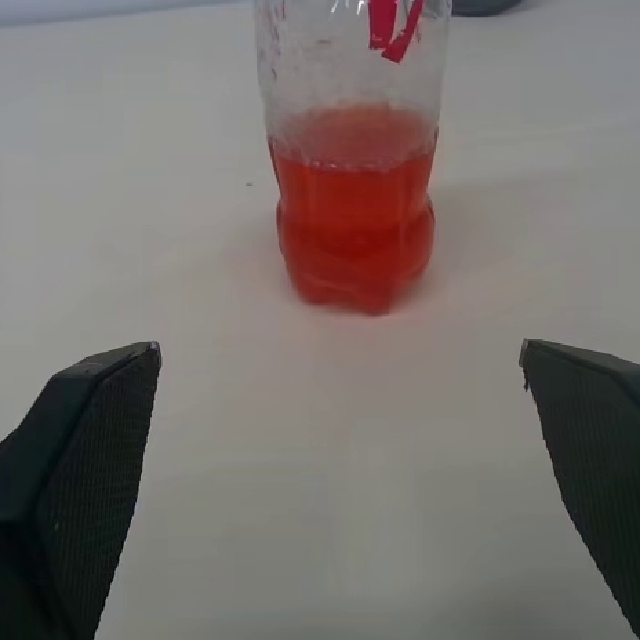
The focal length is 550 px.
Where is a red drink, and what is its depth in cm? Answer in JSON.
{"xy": [353, 164], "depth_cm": 17.2}
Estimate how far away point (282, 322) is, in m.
0.216
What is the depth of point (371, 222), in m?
0.184
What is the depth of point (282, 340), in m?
0.209
